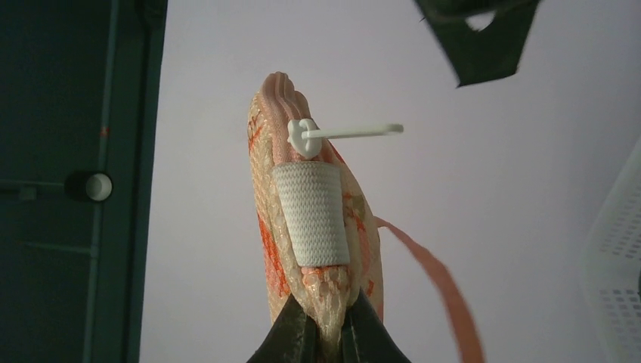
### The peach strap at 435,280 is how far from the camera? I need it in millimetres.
Maybe 562 mm.

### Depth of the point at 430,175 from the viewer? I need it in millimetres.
Close to 574 mm.

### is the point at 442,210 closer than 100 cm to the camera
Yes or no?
Yes.

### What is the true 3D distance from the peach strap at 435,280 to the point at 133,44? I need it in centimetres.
About 198.5 cm, straight-line.

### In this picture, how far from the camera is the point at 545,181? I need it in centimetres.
Close to 52.8 cm.

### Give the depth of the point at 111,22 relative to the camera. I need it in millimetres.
It's roughly 1769 mm from the lens.

